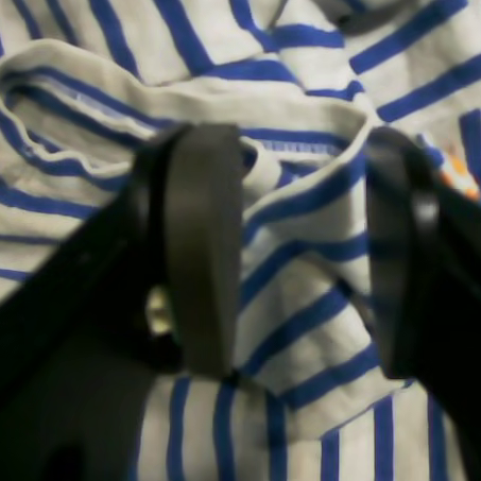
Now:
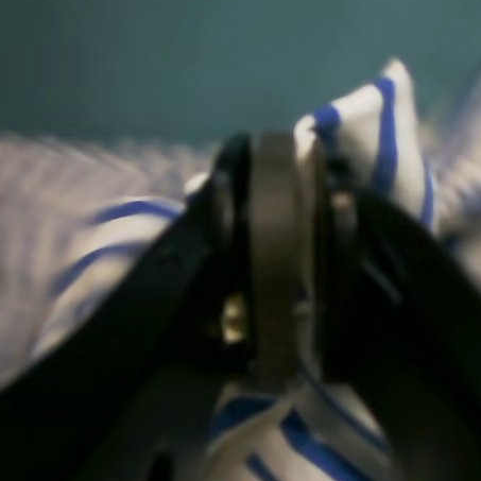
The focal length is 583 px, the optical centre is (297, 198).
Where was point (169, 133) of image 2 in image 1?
out of view
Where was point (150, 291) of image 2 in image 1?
on the gripper
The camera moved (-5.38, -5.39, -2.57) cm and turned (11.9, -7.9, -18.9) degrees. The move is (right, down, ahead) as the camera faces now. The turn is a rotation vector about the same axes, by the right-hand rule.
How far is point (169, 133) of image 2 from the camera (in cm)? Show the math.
Same point in image 1: out of view, so can't triangulate
Depth ≈ 28.0 cm
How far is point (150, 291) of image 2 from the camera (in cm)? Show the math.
Same point in image 1: it moves with the camera, so can't triangulate
Depth ≈ 7.6 cm
